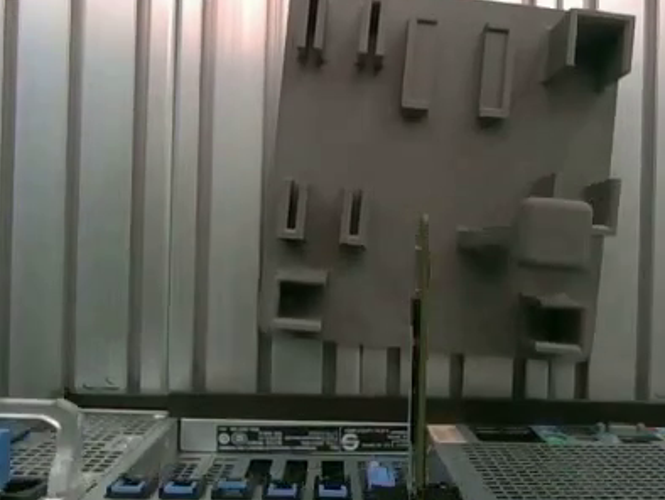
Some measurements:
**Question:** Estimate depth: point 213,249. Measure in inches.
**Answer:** 16.2

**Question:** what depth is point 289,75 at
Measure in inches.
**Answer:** 16.0

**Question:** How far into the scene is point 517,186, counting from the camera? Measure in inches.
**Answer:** 15.9

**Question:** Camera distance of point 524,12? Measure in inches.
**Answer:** 16.0

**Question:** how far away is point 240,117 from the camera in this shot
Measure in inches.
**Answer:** 16.3

